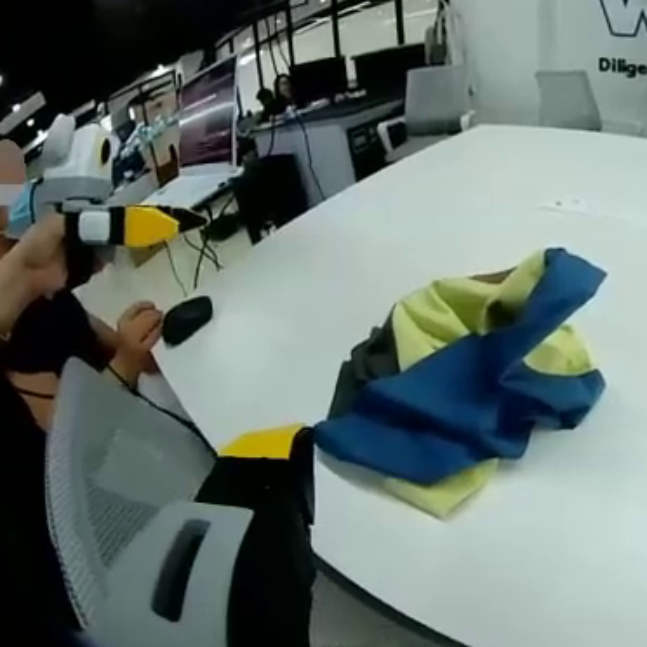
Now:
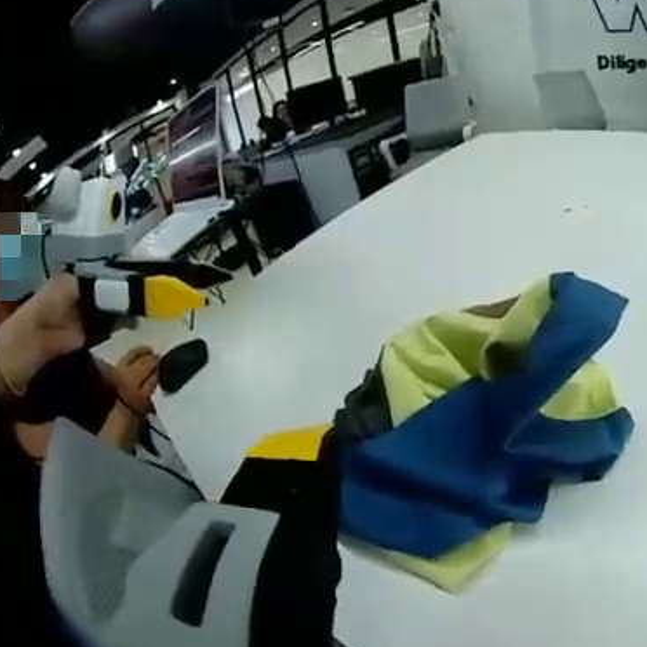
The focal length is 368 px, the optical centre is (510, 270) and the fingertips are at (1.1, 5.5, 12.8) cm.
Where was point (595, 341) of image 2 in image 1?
[577, 302]
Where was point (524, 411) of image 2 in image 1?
[518, 352]
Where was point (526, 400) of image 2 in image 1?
[520, 344]
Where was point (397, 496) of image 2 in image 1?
[399, 430]
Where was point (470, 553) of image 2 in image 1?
[461, 483]
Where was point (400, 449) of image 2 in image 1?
[405, 389]
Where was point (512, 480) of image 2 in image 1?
[500, 419]
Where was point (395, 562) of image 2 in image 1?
[392, 491]
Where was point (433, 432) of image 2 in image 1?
[435, 376]
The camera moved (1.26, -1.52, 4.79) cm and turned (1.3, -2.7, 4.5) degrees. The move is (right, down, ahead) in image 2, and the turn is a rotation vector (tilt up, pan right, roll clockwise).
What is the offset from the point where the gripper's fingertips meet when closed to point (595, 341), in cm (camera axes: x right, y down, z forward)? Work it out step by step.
In image 1: (577, 302)
Lens distortion: too large to triangulate
Estimated depth ~ 17.3 cm
Right of the camera = (x - centre x) * depth / focal length = (595 - 510) * 17.3 / 368 = 4.0 cm
Down from the camera = (y - centre y) * depth / focal length = (341 - 270) * 17.3 / 368 = 3.3 cm
From the fingertips = (right, down, depth) - fingertips = (4.0, 3.3, 17.3) - (1.1, 5.5, 12.8) = (2.9, -2.2, 4.5) cm
Would the fingertips close on that exact spot? no
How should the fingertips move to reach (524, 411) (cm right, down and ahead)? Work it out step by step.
In image 1: (518, 352)
Lens distortion: too large to triangulate
Estimated depth ~ 17.2 cm
Right of the camera ~ 0.7 cm
Down from the camera ~ 6.9 cm
From the fingertips = (right, down, depth) - fingertips = (0.7, 6.9, 17.2) - (1.1, 5.5, 12.8) = (-0.4, 1.4, 4.4) cm
Would the fingertips close on that exact spot? no
